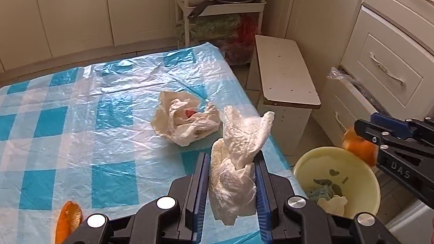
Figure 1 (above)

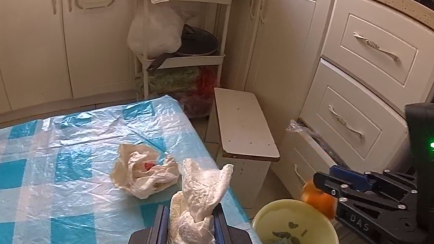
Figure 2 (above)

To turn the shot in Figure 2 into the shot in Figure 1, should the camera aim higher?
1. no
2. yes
1
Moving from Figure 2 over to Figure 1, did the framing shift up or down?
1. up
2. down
2
